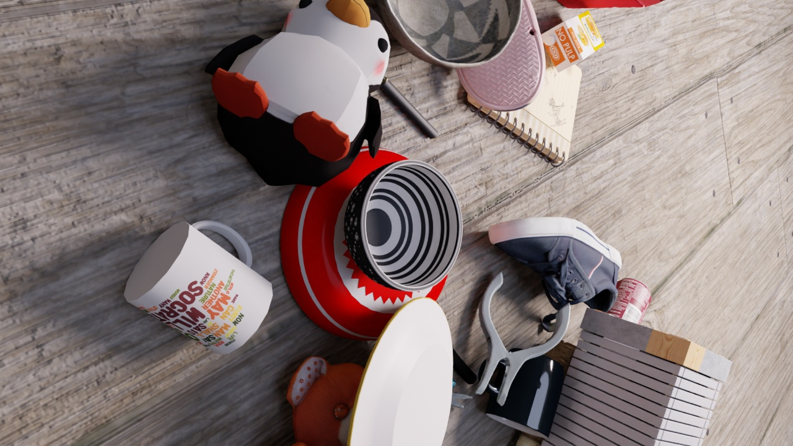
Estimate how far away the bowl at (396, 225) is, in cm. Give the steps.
Opposite edges: (406, 159), (406, 291)
Actual span across the line of sight ≈ 12.5 cm
Span in pixels = 291 - 159 = 132 px
Focal length ≈ 570 px
Distance = focal length * actual span / span in pixels = 570 * 12.5 / 132 = 54.0 cm
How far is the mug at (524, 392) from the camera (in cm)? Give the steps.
Opposite edges: (544, 355), (521, 432)
Actual span across the line of sight ≈ 10.6 cm
Span in pixels = sqrt((544 - 521)^2 + (432 - 355)^2) = 80 px
Distance = focal length * actual span / span in pixels = 570 * 10.6 / 80 = 75.5 cm
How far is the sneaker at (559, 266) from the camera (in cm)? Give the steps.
Opposite edges: (518, 219), (607, 311)
Actual span across the line of sight ≈ 17.8 cm
Span in pixels = sqrt((607 - 518)^2 + (311 - 219)^2) = 128 px
Distance = focal length * actual span / span in pixels = 570 * 17.8 / 128 = 79.3 cm
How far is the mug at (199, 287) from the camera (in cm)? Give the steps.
Opposite edges: (148, 247), (265, 316)
Actual span across the line of sight ≈ 11.5 cm
Span in pixels = sqrt((265 - 148)^2 + (316 - 247)^2) = 136 px
Distance = focal length * actual span / span in pixels = 570 * 11.5 / 136 = 48.2 cm
